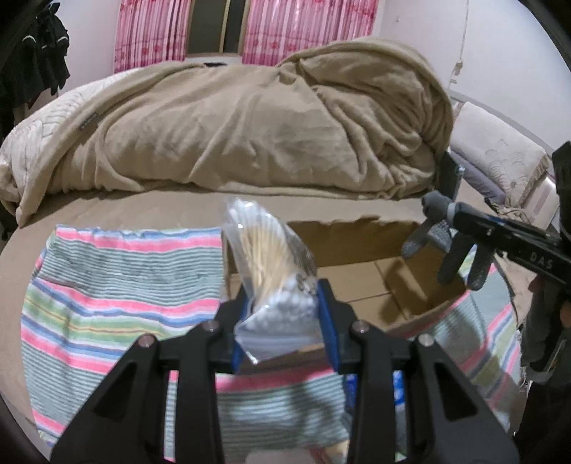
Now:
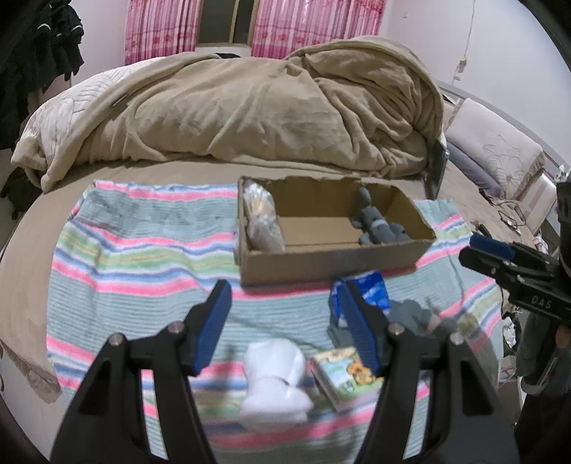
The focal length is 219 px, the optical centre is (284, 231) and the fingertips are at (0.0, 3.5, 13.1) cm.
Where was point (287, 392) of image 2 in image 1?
out of view
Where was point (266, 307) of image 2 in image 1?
[265, 399]
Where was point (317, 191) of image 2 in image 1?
[326, 237]
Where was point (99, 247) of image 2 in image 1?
[66, 313]
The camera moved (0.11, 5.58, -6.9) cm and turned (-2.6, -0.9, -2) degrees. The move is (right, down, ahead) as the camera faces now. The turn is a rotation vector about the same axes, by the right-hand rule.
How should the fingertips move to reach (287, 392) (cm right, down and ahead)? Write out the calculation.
In image 1: out of view, so can't triangulate
Depth by eye ≈ 12.9 cm
Right of the camera ≈ 0.2 cm
Down from the camera ≈ 11.9 cm
Offset = (right, down, depth) - fingertips = (0.2, 11.9, 12.9) - (0.0, 3.5, 13.1) = (0.2, 8.4, -0.2) cm
Between the fingers? no
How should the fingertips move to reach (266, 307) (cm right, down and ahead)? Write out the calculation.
In image 1: (265, 399)
Lens distortion: too large to triangulate
Depth by eye ≈ 22.1 cm
Right of the camera ≈ -1.9 cm
Down from the camera ≈ 8.0 cm
Offset = (right, down, depth) - fingertips = (-1.9, 8.0, 22.1) - (0.0, 3.5, 13.1) = (-1.9, 4.5, 9.0) cm
Between the fingers? no
